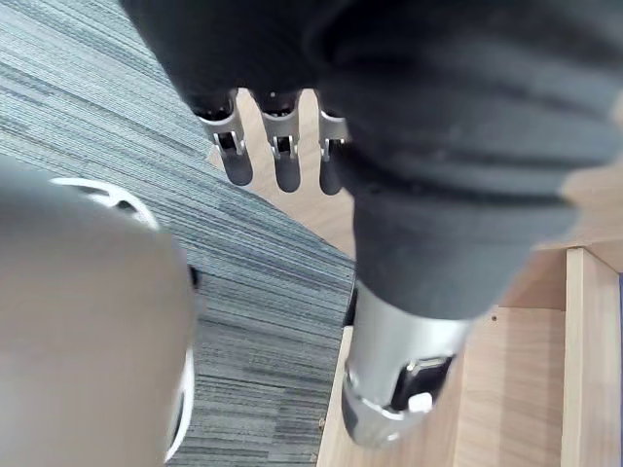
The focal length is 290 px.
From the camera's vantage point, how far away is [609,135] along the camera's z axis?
0.043m

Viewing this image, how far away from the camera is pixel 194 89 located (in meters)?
0.062

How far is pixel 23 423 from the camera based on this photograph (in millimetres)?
100

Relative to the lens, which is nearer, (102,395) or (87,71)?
(102,395)

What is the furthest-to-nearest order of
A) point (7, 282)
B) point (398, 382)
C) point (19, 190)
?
point (19, 190), point (7, 282), point (398, 382)

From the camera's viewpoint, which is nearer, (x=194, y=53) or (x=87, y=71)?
(x=194, y=53)

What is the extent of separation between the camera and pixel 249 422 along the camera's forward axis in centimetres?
57.2

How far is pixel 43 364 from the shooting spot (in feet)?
0.348

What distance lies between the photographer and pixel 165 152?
1.863 feet

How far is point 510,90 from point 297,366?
0.672m

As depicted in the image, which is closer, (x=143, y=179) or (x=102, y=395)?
(x=102, y=395)

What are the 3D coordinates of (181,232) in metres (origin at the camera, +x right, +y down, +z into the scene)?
(-0.264, -0.019, 0.561)

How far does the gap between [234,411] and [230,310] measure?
0.612 feet

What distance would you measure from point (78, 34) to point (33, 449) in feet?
2.286

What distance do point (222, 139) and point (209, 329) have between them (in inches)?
20.24

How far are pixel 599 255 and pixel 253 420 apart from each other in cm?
61.3

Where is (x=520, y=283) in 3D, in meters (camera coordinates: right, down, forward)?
(0.365, 0.076, 0.542)

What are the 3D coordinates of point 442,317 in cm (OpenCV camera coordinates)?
(2.6, 1.6, 6.4)

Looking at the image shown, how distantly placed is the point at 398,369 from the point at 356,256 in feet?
0.109

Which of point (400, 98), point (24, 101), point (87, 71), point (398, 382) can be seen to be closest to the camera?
point (400, 98)

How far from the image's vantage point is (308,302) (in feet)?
2.207

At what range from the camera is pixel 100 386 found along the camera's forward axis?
12.3 centimetres

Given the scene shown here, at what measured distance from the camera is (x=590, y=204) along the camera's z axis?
294 mm
